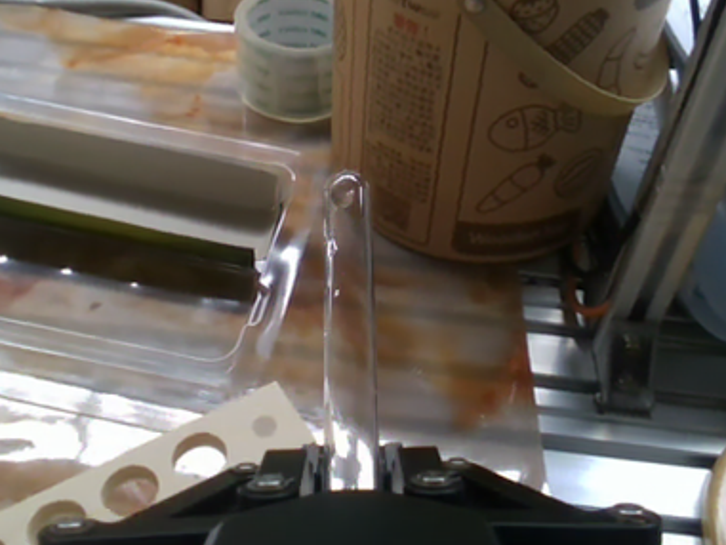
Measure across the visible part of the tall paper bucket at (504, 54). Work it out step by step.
Real span ~ 19.9 cm
Opposite edges: (334, 72), (665, 72)
Apparent span = 665 - 334 = 331 px
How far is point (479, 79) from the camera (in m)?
0.455
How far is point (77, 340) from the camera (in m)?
0.489
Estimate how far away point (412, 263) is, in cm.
55.5
